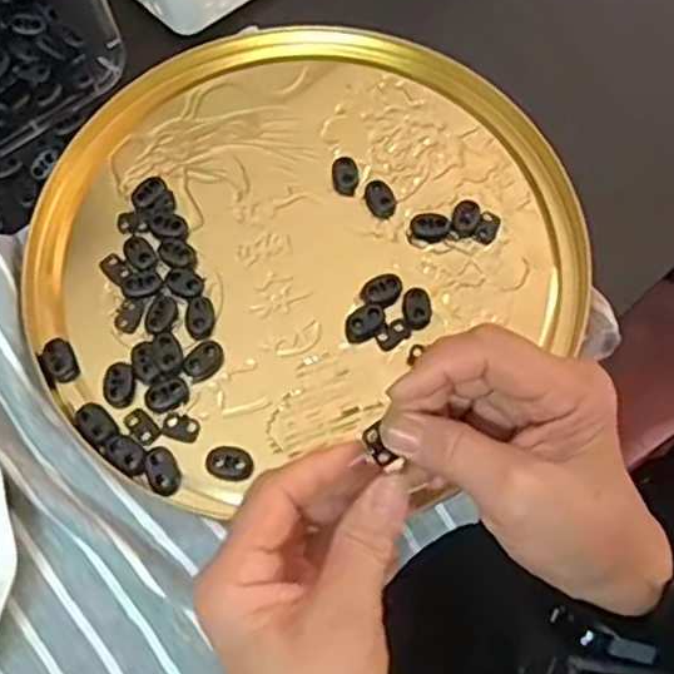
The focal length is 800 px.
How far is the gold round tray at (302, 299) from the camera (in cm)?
43.9
